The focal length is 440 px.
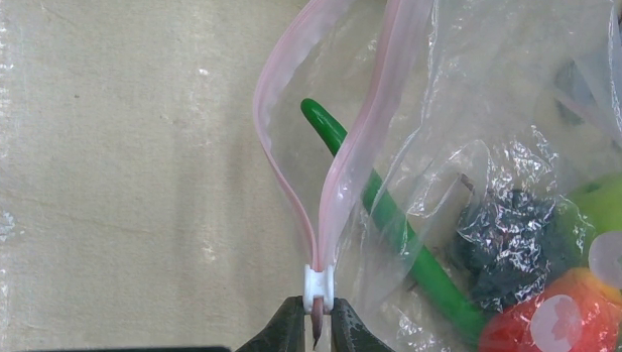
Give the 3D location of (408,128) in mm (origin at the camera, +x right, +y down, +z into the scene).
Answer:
(59, -28, 265)

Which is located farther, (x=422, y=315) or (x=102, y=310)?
(x=422, y=315)

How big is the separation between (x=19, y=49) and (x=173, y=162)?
8.6 cm

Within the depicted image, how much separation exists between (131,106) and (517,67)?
0.810 ft

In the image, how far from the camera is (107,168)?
0.213 meters

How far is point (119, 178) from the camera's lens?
0.703 ft

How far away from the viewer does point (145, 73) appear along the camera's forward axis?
8.89 inches

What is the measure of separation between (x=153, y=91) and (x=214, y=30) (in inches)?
1.85

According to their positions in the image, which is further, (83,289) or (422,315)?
(422,315)

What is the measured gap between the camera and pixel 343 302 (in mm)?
131

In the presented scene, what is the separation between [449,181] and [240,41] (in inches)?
5.66

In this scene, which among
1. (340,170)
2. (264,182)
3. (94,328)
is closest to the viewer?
(340,170)

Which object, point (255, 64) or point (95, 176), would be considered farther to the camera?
point (255, 64)

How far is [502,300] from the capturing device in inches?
9.00

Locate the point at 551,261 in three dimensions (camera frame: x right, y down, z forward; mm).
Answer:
(130, 46, 229)

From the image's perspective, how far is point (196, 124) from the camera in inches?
9.04

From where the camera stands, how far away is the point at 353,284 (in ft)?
0.784

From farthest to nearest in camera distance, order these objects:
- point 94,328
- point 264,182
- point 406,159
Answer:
point 406,159, point 264,182, point 94,328

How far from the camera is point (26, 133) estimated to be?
0.205 meters

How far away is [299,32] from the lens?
19.7cm

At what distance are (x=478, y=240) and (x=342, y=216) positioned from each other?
0.121m

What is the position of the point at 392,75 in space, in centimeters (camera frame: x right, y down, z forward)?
(3.0, -3.6, 15.9)
